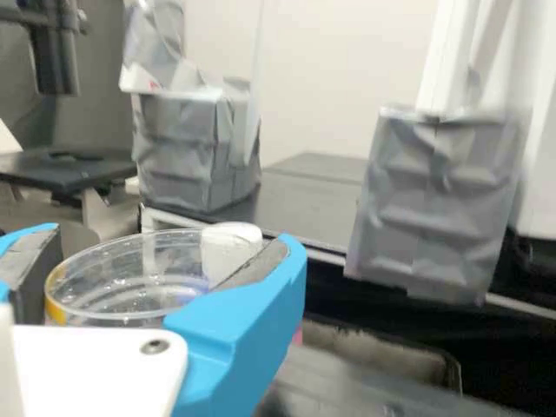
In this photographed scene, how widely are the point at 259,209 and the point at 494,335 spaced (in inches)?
12.98

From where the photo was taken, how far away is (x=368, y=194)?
0.892 feet

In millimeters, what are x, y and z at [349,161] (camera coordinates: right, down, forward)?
(150, -97, 812)

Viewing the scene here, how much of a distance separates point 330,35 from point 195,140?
617 mm

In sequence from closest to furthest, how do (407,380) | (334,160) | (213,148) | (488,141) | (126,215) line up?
1. (407,380)
2. (488,141)
3. (213,148)
4. (126,215)
5. (334,160)

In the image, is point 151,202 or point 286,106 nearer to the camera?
point 151,202

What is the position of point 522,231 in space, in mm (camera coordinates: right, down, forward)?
(162, 16, 259)

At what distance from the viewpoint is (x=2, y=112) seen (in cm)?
84.3

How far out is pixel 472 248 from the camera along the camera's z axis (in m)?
0.260

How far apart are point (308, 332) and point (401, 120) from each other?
0.880 ft

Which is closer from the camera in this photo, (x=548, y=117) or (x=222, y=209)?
(x=548, y=117)

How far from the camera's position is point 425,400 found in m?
0.169

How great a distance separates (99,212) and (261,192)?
194mm

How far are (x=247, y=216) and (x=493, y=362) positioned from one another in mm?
358

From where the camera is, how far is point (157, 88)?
0.393 meters

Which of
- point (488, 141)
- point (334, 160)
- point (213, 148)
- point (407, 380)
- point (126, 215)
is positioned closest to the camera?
point (407, 380)

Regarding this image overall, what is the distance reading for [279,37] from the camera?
0.913 metres

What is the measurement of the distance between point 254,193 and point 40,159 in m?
0.275

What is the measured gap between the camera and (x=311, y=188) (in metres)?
0.546

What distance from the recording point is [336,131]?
36.08 inches

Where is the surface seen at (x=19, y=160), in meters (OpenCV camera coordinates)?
(-0.320, -0.059, 0.487)

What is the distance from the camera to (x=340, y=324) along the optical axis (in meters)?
0.427
